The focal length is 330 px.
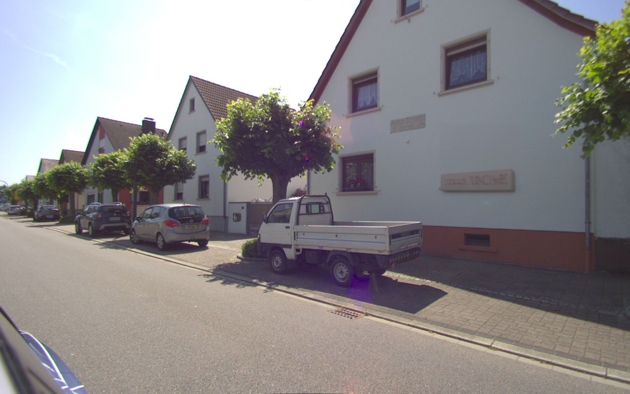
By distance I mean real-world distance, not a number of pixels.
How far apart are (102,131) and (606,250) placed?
131 feet

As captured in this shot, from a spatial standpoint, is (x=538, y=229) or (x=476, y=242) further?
(x=476, y=242)

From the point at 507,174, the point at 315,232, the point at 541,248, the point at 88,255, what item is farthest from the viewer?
the point at 88,255

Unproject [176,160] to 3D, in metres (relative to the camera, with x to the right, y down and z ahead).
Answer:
(-6.44, -1.65, 15.75)

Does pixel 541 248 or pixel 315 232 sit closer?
pixel 315 232

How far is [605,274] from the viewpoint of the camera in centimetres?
714

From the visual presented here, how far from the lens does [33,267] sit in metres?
7.87

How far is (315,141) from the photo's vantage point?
912cm

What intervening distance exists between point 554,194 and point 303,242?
20.3 ft

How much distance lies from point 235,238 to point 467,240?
992 centimetres

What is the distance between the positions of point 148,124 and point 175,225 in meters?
29.3

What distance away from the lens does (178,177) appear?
636 inches

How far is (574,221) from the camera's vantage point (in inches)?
300

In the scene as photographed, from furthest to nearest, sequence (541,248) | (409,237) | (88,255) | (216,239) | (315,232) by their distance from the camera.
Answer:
1. (216,239)
2. (88,255)
3. (541,248)
4. (315,232)
5. (409,237)

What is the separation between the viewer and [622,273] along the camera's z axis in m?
7.07

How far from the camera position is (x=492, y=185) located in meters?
9.03

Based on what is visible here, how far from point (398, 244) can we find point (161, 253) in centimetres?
835

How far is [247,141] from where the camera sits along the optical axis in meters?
9.89

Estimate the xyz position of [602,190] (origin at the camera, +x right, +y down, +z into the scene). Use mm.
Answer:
(6597, -115, 7382)

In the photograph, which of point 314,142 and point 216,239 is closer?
point 314,142

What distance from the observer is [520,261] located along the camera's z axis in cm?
836

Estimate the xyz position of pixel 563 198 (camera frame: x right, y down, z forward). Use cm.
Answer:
(603, 7, 779)

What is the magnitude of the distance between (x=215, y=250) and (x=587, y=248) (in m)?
10.5
